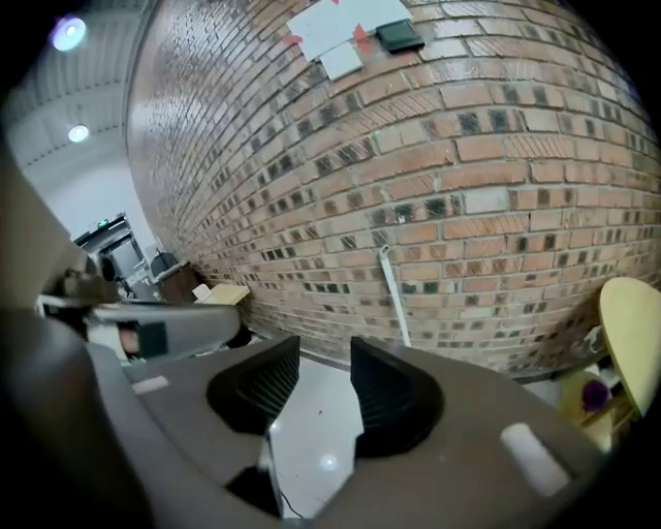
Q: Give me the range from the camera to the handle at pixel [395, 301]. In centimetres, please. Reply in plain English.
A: The z-distance from the camera to the handle at pixel [395, 301] is 50.6 centimetres.
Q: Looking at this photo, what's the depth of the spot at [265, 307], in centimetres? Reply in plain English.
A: The camera is separated from the spot at [265, 307] by 101.9 centimetres.
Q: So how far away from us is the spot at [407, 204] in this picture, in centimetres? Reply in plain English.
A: The spot at [407, 204] sits 35.3 centimetres from the camera.
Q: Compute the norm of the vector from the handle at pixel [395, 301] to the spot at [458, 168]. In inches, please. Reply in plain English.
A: The distance separating the handle at pixel [395, 301] and the spot at [458, 168] is roughly 16.8 inches.
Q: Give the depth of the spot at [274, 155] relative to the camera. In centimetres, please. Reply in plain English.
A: The range from the camera to the spot at [274, 155] is 43.1 centimetres.
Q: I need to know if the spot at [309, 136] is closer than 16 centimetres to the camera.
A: No
